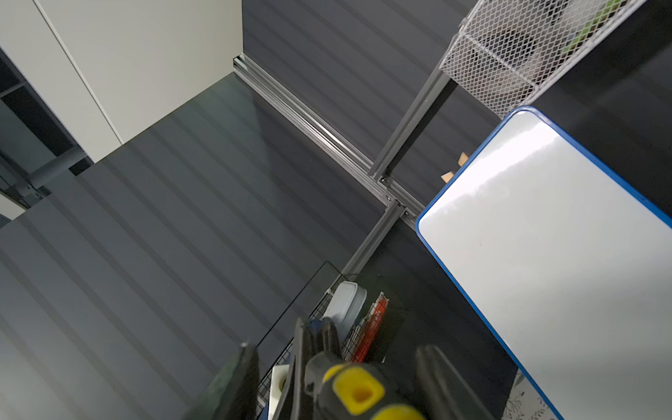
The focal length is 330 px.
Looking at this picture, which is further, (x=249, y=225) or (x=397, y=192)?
(x=397, y=192)

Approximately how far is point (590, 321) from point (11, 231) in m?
0.911

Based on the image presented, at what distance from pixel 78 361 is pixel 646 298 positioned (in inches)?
30.83

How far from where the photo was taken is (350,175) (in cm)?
83.4

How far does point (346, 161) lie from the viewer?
2.696 ft

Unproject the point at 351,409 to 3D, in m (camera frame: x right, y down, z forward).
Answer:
(0.003, 0.042, 0.079)

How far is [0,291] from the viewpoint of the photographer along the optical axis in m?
0.583

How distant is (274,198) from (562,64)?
0.592 metres

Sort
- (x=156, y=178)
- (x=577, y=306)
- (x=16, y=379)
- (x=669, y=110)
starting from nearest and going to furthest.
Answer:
(x=577, y=306)
(x=669, y=110)
(x=16, y=379)
(x=156, y=178)

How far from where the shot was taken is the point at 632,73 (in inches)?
15.26

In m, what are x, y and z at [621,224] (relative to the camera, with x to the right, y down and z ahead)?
(0.270, 0.012, 0.308)

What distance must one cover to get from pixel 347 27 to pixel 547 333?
550 millimetres

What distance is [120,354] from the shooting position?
1.941ft

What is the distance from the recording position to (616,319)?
0.325 m

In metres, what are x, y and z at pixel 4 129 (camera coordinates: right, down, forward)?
(-1.955, -0.444, 1.895)

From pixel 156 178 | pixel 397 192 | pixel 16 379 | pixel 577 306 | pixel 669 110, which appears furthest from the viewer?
pixel 397 192

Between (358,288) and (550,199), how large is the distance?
13.34 inches

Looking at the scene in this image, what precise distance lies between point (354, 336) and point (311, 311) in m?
0.167

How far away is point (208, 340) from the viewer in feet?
2.060

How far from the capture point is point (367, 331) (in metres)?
0.558

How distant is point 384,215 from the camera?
0.794 meters

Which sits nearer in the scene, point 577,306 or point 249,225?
point 577,306

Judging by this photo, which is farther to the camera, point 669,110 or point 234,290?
point 234,290
